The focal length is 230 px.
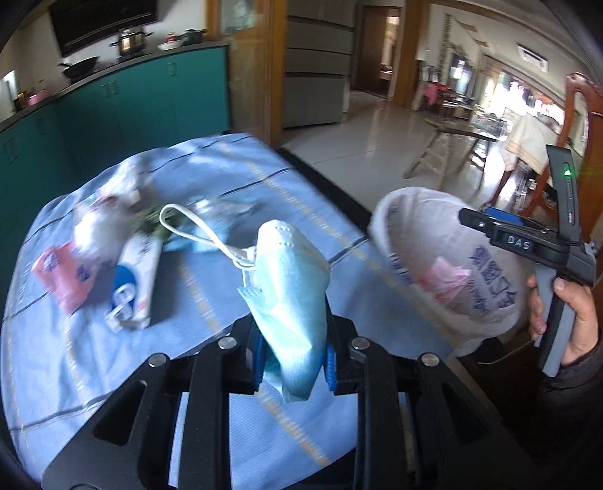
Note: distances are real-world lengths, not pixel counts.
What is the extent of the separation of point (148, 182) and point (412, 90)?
444.1 cm

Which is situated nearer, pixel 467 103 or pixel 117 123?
pixel 117 123

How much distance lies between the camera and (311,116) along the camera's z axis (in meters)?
1.786

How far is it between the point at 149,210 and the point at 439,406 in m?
0.274

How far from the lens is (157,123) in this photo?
1.282m

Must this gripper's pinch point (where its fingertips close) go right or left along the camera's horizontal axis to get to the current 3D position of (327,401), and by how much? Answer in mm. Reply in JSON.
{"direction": "right", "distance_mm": 27}

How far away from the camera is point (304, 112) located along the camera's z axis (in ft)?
5.667

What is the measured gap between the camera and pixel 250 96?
3.973ft

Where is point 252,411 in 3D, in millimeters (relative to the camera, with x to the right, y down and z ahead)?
(-29, 121, 133)

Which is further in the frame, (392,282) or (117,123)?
(117,123)

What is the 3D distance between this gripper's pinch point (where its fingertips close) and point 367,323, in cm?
9.4

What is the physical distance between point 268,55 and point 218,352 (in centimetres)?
131.6

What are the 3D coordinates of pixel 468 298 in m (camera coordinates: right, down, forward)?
(0.331, 0.105, 0.332)

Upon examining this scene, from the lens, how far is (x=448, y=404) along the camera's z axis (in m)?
0.047

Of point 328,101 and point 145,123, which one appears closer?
point 145,123

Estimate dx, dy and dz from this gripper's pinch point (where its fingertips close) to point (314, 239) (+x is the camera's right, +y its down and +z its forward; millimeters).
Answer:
(25, -38, 122)

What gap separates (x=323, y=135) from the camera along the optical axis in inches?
69.96

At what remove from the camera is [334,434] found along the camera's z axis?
0.121 metres

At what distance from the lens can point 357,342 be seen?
76 mm

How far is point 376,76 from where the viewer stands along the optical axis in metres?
3.797

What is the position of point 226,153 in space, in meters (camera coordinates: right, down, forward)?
(-0.118, -0.159, 0.382)

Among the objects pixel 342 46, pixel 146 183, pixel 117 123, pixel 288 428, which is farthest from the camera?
pixel 342 46

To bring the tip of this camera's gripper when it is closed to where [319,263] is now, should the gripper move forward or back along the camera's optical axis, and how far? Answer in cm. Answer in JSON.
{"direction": "back", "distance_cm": 3.5}

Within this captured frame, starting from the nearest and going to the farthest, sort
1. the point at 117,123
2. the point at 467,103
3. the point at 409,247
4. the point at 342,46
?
the point at 409,247, the point at 117,123, the point at 342,46, the point at 467,103

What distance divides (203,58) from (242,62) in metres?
0.321

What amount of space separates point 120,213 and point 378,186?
4.309 ft

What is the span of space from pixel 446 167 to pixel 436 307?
4.032 ft
